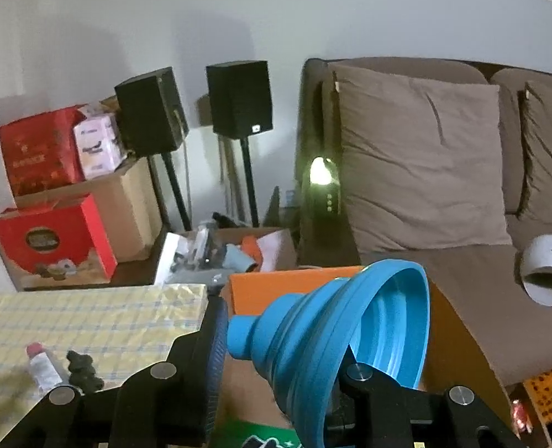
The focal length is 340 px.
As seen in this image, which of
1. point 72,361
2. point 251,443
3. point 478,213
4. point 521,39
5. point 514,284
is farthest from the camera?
point 521,39

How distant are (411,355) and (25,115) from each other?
4.096 feet

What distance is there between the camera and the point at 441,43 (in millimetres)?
1009

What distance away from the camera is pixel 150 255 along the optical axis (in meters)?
0.952

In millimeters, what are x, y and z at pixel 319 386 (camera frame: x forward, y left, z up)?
(70, -10, -36)

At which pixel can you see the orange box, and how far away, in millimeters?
(268, 287), 398 millimeters

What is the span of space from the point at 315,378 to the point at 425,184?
34.86 inches

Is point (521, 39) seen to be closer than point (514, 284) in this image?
No

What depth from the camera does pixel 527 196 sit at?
92.0cm

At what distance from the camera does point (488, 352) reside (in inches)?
22.13

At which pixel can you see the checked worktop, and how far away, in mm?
[75, 326], 437 mm

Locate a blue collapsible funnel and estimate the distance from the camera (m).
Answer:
(346, 342), 0.073 m

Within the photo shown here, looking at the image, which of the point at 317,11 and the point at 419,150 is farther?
the point at 317,11

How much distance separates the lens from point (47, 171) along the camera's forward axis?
0.754 meters

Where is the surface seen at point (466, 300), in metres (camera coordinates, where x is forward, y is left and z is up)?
(0.675, -0.434, -0.175)

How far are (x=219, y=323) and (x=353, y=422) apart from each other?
5.3 cm

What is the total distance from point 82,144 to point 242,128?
1.509 feet

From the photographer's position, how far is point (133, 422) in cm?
6.0

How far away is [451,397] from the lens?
0.067m

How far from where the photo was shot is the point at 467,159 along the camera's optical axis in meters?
0.862
